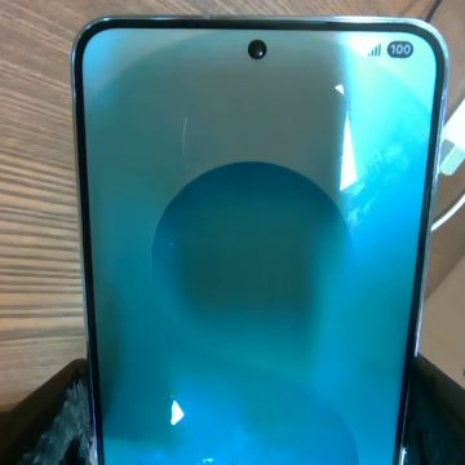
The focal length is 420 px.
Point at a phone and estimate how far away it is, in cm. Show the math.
Pixel: (257, 122)
Edge pixels: (83, 241), (426, 241)
Span in pixels = 426 - 83 = 343 px
True span ≈ 6.8 cm
Depth = focal length × true span / span in pixels = 420 × 6.8 / 343 = 8.3 cm
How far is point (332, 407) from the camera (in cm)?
8.9
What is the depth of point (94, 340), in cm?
8.8
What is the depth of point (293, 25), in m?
0.074
